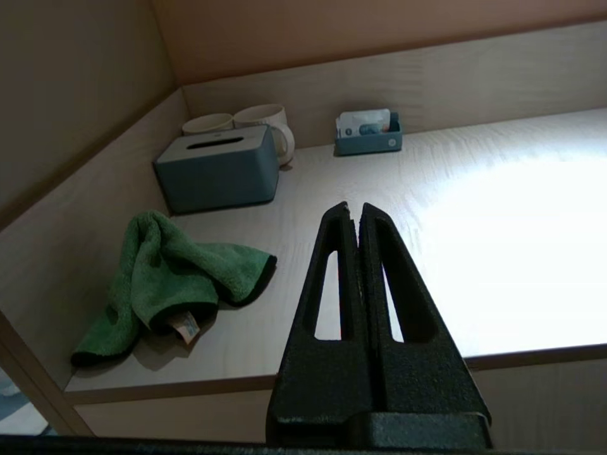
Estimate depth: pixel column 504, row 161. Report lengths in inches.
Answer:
about 24.5 inches
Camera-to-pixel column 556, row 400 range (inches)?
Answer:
about 14.0 inches
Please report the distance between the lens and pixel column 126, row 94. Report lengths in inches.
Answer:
about 22.9 inches
